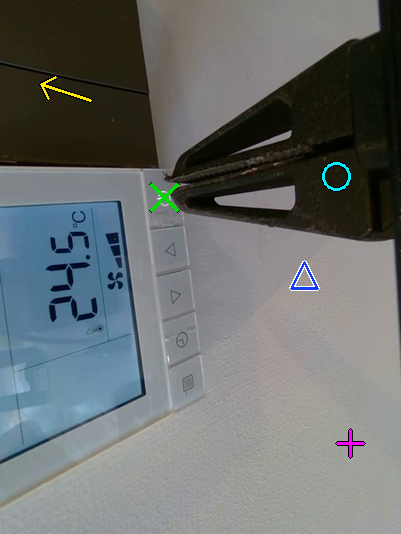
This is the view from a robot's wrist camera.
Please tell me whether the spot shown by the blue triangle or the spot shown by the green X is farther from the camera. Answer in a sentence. It would be the spot shown by the blue triangle.
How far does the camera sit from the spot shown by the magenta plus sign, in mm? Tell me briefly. 233 mm, roughly.
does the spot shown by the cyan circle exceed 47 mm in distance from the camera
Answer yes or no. yes
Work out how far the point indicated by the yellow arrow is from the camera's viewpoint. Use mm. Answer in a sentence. That's 104 mm.
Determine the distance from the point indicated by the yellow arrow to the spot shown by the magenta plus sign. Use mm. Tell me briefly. Straight line: 253 mm.
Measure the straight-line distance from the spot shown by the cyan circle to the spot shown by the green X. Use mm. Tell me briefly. roughly 67 mm
